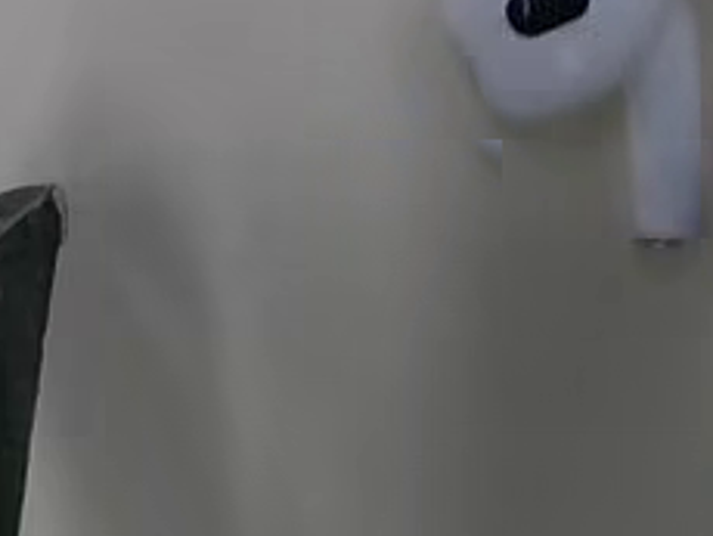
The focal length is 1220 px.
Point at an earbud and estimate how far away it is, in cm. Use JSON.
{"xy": [568, 13], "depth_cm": 9.7}
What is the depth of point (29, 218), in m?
0.09
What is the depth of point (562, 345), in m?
0.11
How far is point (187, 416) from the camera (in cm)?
11.5
